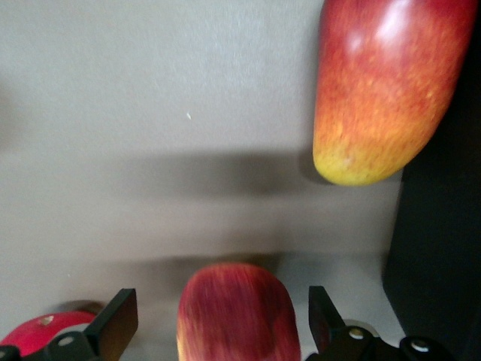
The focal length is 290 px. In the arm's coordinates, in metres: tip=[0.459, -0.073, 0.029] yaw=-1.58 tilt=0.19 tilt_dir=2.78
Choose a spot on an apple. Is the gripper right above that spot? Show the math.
Apple: at (237, 316)
Going straight down, the gripper lands at: (224, 293)
Offset right in the image ≈ 0.009 m
Offset up in the image ≈ 0.006 m, ignoring height (the point only appears below the landing spot because of the viewpoint)
Image right, in the arm's axes = (cos(yaw), sin(yaw)) = (cos(-1.58), sin(-1.58)) = (-0.009, -1.000)
Image up, in the arm's axes = (-sin(yaw), cos(yaw)) = (1.000, -0.009)
Move = offset right × image right + offset up × image up = 0.009 × (-0.009, -1.000) + 0.006 × (1.000, -0.009) = (0.006, -0.009) m
New position = tip + move = (0.459, -0.073) + (0.006, -0.009) = (0.465, -0.082) m
Distance to move = √(0.006² + (-0.009)²) = 0.011 m
Lined up (within 0.02 m)? 0.011 < 0.02, so yes
